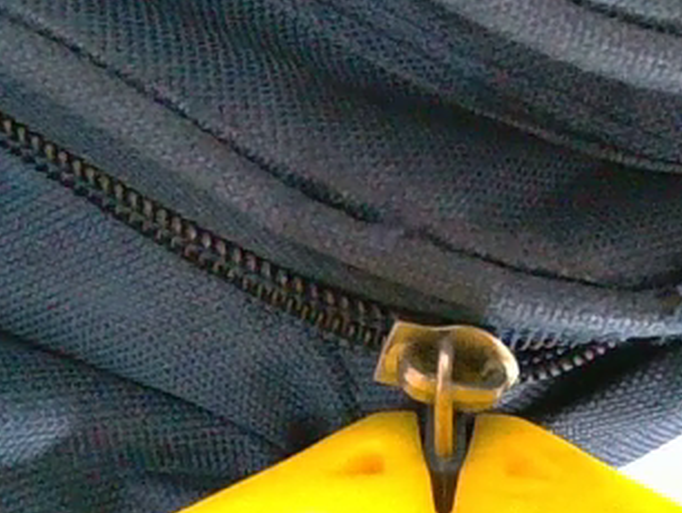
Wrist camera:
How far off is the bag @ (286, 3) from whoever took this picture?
8.5cm.
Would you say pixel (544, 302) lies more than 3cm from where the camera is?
Yes.
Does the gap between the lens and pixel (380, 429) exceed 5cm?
Yes.
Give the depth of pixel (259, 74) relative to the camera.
8.8cm.
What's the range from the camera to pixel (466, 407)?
8.9cm.
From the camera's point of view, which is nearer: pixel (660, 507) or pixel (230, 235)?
Pixel (660, 507).
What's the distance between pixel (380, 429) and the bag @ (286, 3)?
4.3cm.
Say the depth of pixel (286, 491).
7.7cm.
